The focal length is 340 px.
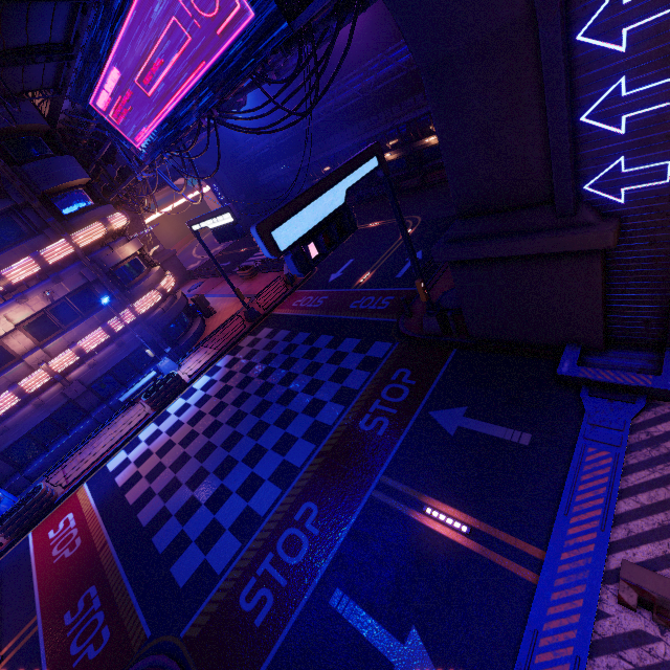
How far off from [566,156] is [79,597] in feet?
61.9

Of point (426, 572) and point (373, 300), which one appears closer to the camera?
point (426, 572)

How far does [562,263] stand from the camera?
8.66 meters

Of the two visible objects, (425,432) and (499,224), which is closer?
(499,224)

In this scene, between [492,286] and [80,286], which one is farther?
[80,286]

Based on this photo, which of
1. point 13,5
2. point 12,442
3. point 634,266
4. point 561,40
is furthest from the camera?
point 12,442

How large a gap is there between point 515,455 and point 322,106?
37119mm

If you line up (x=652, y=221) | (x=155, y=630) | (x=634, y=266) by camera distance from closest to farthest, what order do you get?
(x=652, y=221) < (x=634, y=266) < (x=155, y=630)

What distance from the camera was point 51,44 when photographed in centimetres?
1402

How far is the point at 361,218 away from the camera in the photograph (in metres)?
31.9

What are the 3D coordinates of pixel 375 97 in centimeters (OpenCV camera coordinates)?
(383, -2255, 3186)

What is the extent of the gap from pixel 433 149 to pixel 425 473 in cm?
3268

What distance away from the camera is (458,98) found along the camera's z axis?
8016 mm

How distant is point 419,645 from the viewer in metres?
6.57

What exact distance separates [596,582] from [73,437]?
24.1 meters

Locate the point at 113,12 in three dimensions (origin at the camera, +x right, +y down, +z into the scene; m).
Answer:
(-7.82, -11.41, 11.84)

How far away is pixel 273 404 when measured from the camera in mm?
14781

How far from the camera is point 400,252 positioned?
71.2 feet

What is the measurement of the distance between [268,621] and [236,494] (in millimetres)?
4241

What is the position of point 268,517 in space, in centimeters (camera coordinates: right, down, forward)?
(-205, 564, 1034)

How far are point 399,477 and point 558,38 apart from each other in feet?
34.0

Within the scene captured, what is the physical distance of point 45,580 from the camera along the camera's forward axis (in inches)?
487

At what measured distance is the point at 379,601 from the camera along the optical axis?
24.3ft
